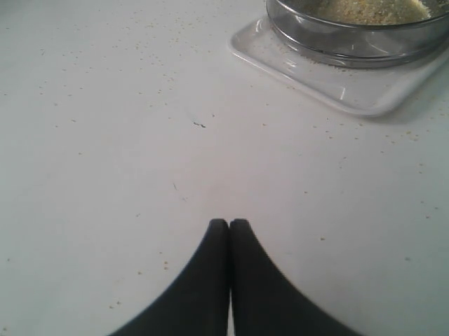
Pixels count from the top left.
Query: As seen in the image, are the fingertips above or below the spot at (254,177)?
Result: below
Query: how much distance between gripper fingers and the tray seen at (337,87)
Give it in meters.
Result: 0.247 meters
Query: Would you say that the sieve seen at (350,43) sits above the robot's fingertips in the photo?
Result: yes
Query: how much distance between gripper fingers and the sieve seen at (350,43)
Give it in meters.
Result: 0.262 meters
